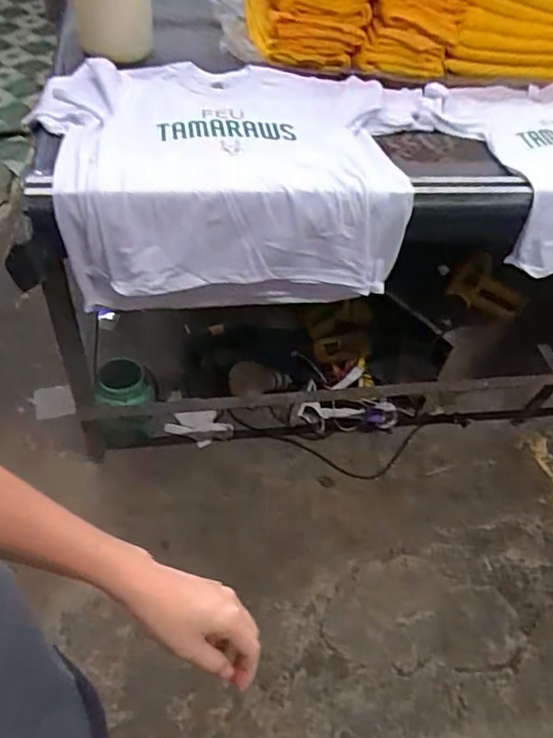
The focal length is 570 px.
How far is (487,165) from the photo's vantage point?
1.093 metres

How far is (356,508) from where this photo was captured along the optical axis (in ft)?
4.918

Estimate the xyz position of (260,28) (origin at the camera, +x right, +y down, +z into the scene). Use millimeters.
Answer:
(-39, -832, 1404)

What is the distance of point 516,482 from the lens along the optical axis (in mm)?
1589

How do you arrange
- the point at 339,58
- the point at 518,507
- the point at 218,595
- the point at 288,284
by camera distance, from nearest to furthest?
the point at 218,595 < the point at 288,284 < the point at 339,58 < the point at 518,507

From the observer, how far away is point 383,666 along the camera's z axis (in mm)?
1244

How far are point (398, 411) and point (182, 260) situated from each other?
2.986 feet

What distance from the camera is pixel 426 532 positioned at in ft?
4.775

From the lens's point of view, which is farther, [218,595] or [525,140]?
[525,140]

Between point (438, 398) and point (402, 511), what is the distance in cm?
36.4

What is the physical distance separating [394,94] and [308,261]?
21.50 inches

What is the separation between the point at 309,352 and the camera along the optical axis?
68.95 inches

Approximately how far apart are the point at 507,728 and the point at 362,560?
1.445 ft

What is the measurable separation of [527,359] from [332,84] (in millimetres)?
832

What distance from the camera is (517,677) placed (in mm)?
1269

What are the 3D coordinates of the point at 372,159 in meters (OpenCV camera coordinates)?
(0.180, -0.392, 1.075)

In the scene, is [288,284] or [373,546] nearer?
[288,284]

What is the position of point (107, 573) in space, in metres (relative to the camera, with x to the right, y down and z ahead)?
(-0.135, 0.163, 0.458)

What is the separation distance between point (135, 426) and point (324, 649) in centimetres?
74.2

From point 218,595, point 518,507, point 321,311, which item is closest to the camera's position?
point 218,595

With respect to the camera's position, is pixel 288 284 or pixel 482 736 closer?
pixel 288 284

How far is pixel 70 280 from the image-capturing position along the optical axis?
3.393 feet

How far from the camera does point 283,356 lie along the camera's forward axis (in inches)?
68.54
